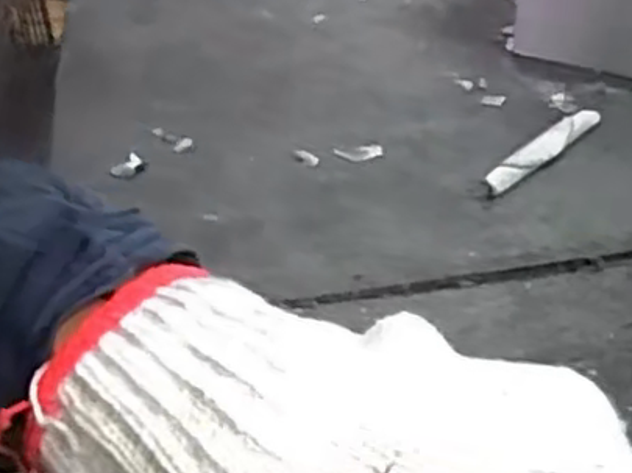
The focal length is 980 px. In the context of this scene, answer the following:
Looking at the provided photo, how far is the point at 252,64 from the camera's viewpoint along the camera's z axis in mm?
717

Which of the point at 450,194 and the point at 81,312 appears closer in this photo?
the point at 81,312

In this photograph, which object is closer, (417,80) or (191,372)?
(191,372)

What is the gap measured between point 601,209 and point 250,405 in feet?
1.320

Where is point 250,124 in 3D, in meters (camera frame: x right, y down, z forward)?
(-0.043, -0.074, 0.650)

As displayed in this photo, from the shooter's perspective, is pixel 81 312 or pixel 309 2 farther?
pixel 309 2

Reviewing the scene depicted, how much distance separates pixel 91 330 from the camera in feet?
0.673

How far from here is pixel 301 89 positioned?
0.671 meters

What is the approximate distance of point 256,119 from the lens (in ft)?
2.135

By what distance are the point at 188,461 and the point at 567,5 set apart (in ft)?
1.967

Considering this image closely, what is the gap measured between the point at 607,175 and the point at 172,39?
374mm

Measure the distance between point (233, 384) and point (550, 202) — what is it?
15.70 inches

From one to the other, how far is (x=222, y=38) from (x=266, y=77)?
0.304 ft

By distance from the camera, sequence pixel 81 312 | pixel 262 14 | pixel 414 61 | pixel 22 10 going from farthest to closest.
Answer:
pixel 22 10 → pixel 262 14 → pixel 414 61 → pixel 81 312

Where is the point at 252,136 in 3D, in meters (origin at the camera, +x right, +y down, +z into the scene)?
(-0.041, -0.065, 0.640)

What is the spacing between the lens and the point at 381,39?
74.9cm

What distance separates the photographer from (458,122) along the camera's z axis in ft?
2.078

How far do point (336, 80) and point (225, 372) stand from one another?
0.508m

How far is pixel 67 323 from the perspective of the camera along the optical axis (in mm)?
206

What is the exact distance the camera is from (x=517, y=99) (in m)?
0.658

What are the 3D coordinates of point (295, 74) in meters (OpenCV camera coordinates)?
(-0.014, -0.114, 0.691)

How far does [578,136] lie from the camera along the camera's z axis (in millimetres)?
609

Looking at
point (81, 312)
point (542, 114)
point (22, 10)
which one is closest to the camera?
point (81, 312)
